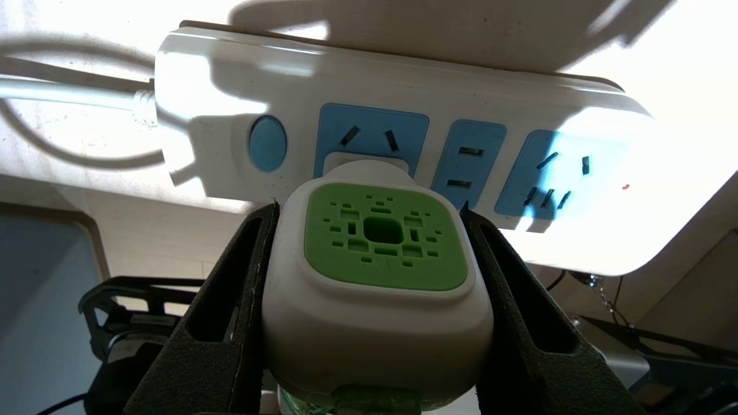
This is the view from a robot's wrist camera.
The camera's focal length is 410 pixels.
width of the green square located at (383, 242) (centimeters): 3.4
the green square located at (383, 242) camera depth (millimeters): 94
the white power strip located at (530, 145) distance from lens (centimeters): 13.9
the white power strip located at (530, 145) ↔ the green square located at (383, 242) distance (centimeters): 7.9
